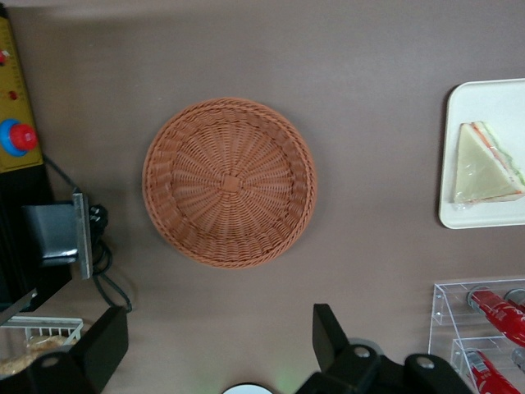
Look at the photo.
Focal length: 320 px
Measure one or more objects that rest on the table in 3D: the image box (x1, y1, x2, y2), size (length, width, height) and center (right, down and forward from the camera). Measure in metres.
1. brown wicker basket: [143, 98, 317, 268]; [0.286, 0.285, 0.051]; [-0.055, -0.022, 0.569] m

